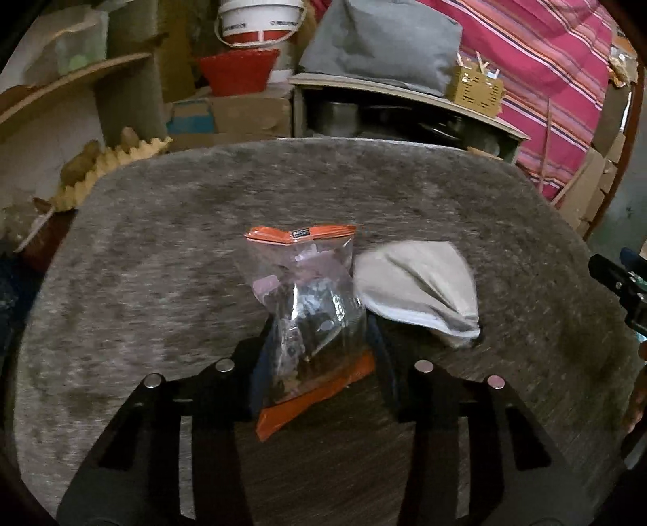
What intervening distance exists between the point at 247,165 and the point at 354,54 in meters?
0.657

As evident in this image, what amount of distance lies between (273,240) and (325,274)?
35 millimetres

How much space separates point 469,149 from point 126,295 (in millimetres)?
851

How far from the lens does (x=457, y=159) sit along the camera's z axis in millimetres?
332

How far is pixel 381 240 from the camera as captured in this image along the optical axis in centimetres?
19.6

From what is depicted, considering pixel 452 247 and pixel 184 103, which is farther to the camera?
pixel 184 103

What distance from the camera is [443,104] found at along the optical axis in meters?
0.539

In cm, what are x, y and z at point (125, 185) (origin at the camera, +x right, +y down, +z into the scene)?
(-24.5, -9.0, 22.8)

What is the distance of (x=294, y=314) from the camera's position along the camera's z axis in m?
0.109

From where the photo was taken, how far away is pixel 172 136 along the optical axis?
1.727 ft

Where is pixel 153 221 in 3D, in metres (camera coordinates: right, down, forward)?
(-0.158, -0.033, 0.191)

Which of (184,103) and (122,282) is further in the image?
(184,103)

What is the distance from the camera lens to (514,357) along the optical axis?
5.00 inches

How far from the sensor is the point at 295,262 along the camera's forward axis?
0.128m

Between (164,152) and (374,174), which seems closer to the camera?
(374,174)

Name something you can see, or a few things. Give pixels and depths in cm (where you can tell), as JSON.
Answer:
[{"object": "grey table", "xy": [162, 262], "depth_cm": 16.4}, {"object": "clear plastic bag", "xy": [303, 275]}, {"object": "crumpled pale grey wrapper", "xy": [421, 283], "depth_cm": 12.6}]

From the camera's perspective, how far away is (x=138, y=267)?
0.158 meters

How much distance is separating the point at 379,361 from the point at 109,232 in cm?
25.8
